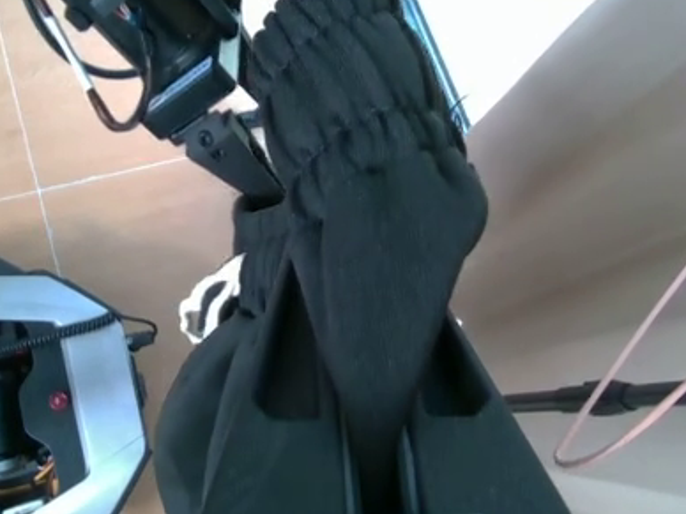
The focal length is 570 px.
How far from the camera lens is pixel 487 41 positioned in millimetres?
1363

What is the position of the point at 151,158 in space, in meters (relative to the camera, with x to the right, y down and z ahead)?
(-0.450, -0.232, 1.309)

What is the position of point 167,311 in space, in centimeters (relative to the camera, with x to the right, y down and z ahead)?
(-38.8, 12.0, 123.0)

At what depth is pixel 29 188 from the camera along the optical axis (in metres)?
1.215

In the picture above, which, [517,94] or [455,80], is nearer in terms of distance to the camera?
[517,94]

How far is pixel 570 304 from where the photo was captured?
0.949 metres

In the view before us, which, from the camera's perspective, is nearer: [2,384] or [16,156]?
[2,384]

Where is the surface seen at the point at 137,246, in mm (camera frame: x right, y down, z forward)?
(-463, -24, 1249)

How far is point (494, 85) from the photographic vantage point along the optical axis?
4.515 feet

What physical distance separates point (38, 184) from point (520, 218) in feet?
3.318

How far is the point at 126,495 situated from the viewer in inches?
35.85

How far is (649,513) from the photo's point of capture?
2.795 feet

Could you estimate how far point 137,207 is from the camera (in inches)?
50.05

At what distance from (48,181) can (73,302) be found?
0.431m

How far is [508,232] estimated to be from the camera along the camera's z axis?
1.027m

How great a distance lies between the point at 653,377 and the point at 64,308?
2.965ft

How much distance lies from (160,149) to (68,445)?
0.709 metres

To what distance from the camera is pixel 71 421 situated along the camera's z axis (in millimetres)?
909

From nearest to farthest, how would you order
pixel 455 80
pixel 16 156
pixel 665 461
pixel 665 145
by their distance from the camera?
pixel 665 145, pixel 665 461, pixel 16 156, pixel 455 80

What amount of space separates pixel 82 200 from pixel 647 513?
3.977ft

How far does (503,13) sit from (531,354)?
2.510 ft

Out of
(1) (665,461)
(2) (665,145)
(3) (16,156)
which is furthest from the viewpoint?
(3) (16,156)
